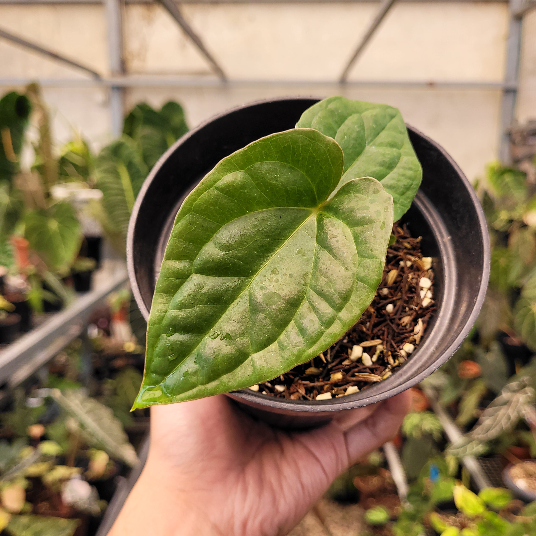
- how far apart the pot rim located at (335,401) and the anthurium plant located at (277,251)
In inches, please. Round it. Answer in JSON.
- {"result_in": 3}
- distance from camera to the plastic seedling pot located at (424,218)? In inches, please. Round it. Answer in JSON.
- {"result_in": 9}
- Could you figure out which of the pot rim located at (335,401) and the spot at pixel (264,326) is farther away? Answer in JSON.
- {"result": "pot rim located at (335,401)"}
